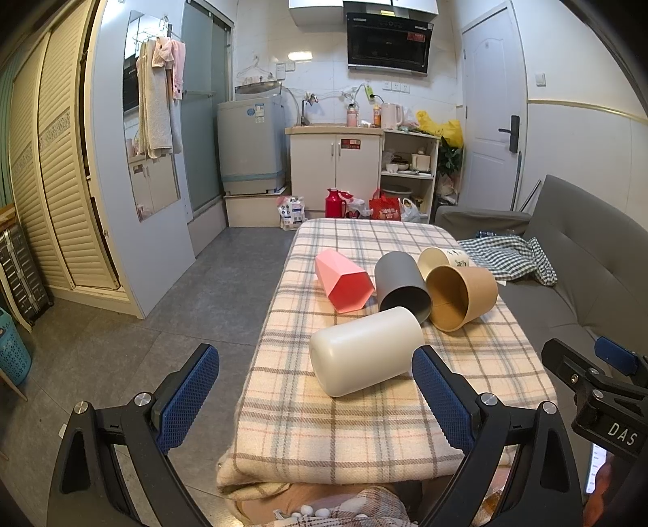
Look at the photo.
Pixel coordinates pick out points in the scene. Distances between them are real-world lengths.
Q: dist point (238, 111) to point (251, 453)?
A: 199.9 cm
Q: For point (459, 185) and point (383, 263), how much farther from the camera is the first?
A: 156.6 cm
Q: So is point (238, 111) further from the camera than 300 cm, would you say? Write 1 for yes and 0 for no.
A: 0
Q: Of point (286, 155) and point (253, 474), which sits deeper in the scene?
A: point (286, 155)
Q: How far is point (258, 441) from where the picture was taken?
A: 19.1 cm
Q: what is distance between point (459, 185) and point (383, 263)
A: 216.2 cm
